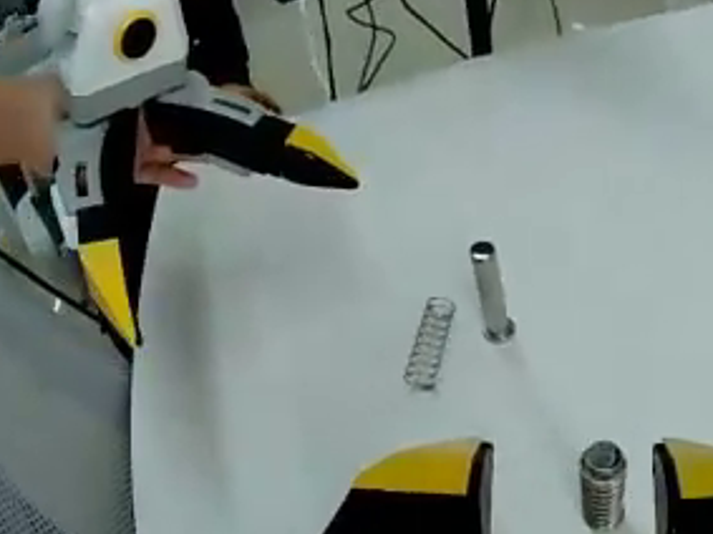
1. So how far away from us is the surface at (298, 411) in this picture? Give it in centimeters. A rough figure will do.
29 cm.
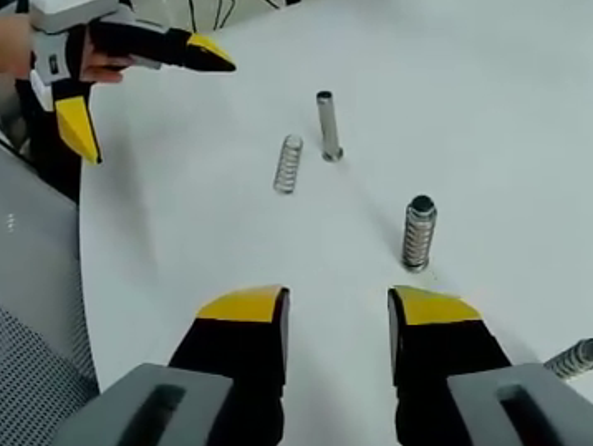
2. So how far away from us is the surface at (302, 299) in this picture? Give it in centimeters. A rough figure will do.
22 cm.
